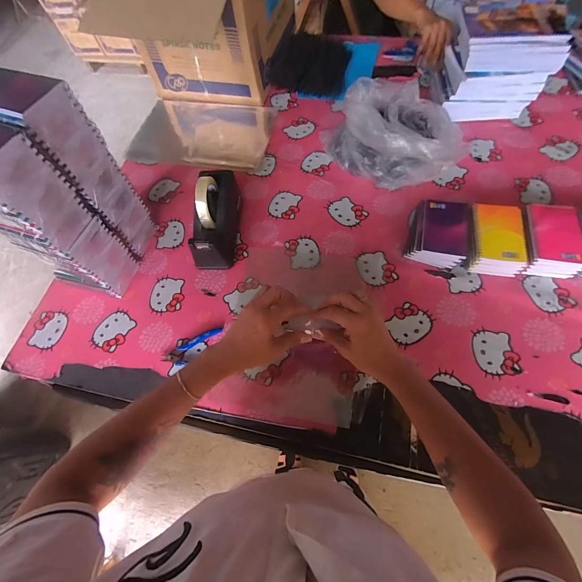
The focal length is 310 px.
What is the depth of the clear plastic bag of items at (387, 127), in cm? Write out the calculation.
Endpoints: (323, 145), (467, 146)
Real size ≈ 32.9 cm
Size in pixels = √((467 - 323)² + (146 - 145)²) = 144 px
Depth = focal length · real size / size in pixels = 310 · 32.9 / 144 = 70.8 cm
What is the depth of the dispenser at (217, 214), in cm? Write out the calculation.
Endpoints: (221, 170), (209, 269)
Real size ≈ 20.9 cm
Size in pixels = √((221 - 209)² + (269 - 170)²) = 100 px
Depth = focal length · real size / size in pixels = 310 · 20.9 / 100 = 64.8 cm
